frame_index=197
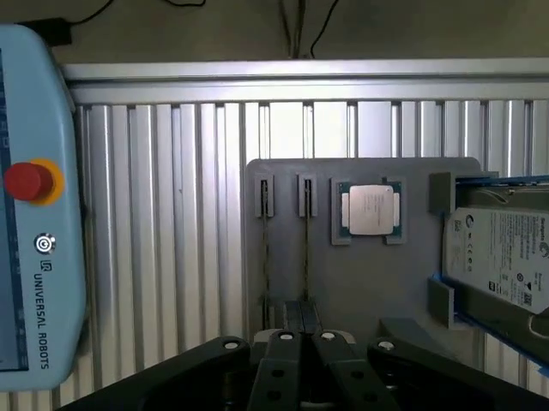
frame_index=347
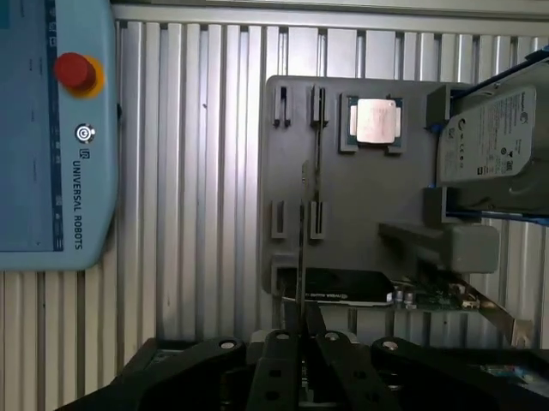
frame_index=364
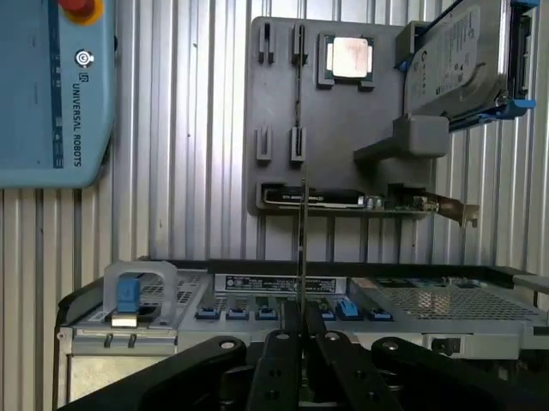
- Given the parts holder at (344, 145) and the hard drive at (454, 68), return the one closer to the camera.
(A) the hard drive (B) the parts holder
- A
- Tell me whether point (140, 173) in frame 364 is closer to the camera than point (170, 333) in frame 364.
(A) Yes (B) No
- B
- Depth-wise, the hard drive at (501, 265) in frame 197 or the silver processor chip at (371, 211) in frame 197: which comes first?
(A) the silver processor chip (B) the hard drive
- B
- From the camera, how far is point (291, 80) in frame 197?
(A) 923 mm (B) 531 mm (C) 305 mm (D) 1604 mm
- C
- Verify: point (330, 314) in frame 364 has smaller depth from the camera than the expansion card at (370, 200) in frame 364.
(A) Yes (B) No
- A
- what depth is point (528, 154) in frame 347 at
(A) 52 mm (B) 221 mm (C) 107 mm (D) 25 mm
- B
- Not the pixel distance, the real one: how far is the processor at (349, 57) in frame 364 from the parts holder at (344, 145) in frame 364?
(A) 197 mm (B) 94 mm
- B
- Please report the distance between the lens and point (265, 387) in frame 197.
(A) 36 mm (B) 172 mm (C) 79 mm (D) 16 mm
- C
